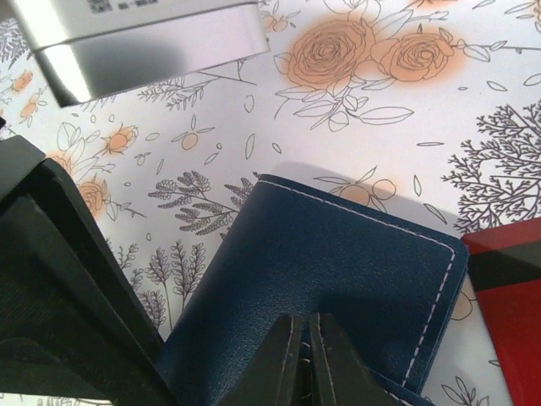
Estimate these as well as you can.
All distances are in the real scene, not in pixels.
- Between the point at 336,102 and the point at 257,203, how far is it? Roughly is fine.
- 59 millimetres
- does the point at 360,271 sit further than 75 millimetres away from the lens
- yes
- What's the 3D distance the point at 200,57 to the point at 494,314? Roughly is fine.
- 98 millimetres
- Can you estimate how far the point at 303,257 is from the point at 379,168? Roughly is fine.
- 46 millimetres
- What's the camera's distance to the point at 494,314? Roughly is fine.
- 95 millimetres
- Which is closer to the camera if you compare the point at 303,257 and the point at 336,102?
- the point at 303,257
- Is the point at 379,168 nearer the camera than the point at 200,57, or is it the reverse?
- the point at 200,57
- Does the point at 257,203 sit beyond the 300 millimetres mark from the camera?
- no
